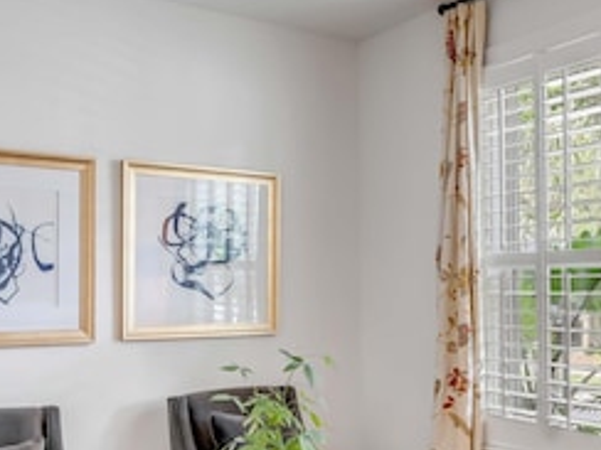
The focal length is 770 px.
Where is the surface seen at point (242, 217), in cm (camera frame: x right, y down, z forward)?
(-33, -3, 440)

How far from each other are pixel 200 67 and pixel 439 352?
2029mm

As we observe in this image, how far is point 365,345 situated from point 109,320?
1623 millimetres

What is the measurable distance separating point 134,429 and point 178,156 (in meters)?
1.46

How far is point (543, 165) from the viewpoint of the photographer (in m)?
3.64

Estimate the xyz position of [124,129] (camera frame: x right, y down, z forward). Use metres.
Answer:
(-0.91, -0.49, 4.06)

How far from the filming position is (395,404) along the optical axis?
4.50 meters

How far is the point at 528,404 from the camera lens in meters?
3.63

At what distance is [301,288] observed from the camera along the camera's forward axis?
15.1ft

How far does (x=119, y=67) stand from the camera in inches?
161

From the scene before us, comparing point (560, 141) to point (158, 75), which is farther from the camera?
point (158, 75)

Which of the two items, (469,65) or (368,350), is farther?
(368,350)

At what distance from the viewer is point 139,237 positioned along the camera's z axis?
4036mm

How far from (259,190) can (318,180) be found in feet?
1.42

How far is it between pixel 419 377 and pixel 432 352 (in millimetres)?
183

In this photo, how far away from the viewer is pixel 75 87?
3938 millimetres

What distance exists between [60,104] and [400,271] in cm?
206

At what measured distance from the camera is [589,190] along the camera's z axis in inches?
134

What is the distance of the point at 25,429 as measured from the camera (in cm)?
346

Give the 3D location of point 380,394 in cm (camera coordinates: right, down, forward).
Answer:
(48, 103, 461)

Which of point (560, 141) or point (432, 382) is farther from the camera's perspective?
point (432, 382)
